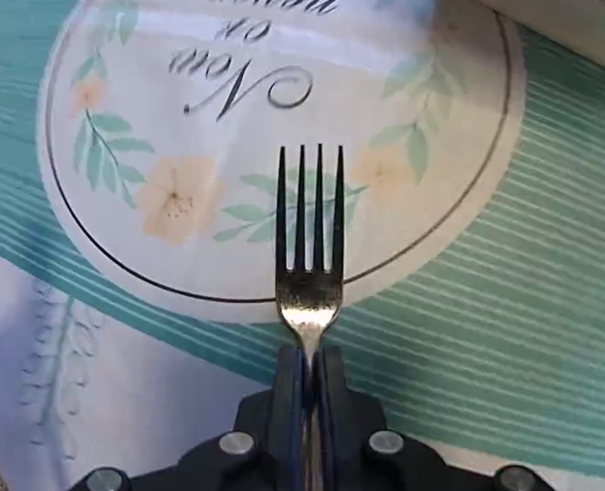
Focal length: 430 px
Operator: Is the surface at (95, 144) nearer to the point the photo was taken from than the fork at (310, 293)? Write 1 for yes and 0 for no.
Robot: 0
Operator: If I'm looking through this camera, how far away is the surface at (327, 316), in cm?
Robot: ~12.9 centimeters
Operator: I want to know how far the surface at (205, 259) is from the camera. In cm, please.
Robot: ~14.5 centimeters
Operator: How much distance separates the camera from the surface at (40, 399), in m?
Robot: ~0.150 meters
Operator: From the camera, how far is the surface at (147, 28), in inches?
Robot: ~6.5 inches
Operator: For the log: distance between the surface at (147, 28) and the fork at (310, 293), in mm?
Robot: ~136 millimeters
